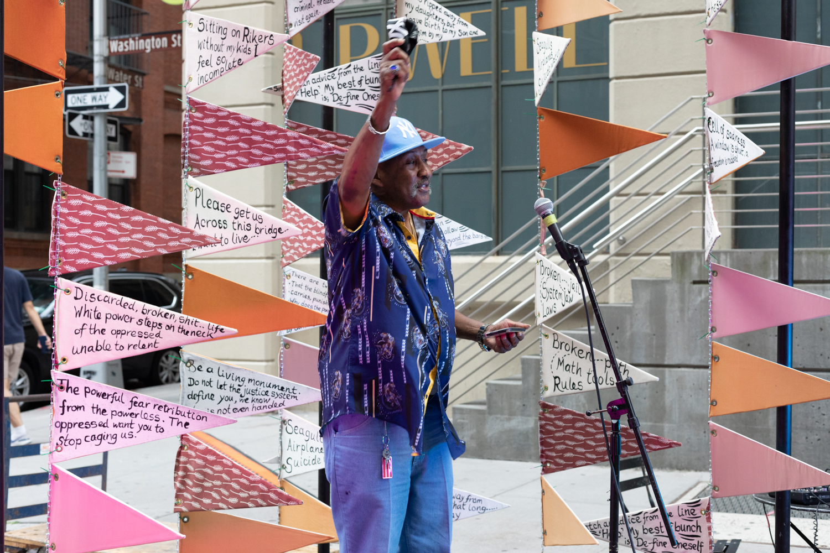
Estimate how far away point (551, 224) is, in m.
2.822
